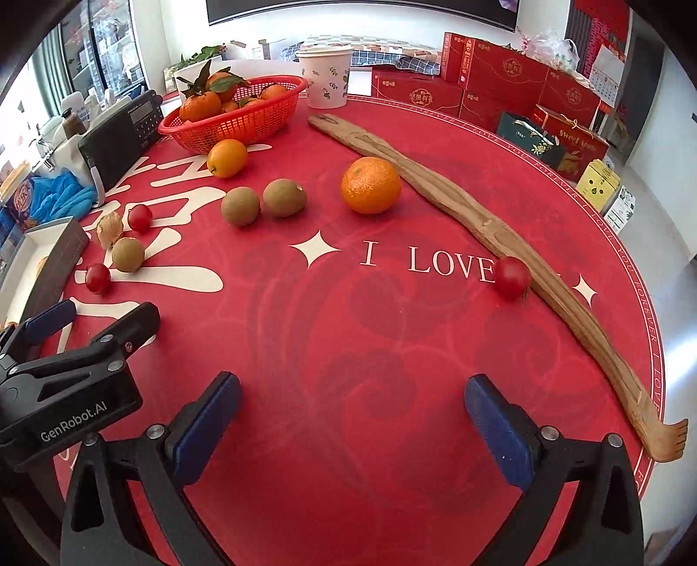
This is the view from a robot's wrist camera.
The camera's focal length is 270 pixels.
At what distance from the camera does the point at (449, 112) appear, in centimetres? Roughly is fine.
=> 98 centimetres
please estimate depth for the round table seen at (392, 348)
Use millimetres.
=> 120 millimetres
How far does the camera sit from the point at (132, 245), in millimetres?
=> 132 millimetres
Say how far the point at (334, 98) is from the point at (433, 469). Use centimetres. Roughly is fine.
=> 37 centimetres
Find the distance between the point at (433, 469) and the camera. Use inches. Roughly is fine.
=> 4 inches
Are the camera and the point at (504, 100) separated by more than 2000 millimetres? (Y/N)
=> N
